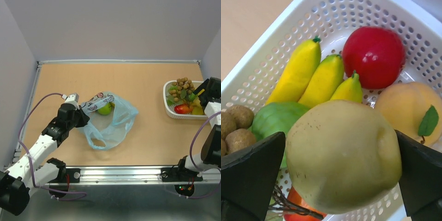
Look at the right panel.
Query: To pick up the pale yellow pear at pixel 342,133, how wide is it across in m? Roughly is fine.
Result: Just about 0.07 meters.
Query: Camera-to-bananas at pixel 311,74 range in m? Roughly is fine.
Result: Maybe 0.20 meters.
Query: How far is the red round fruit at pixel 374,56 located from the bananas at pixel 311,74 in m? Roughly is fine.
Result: Straight line: 0.07 meters.
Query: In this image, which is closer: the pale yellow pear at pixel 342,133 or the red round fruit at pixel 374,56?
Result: The pale yellow pear, I think.
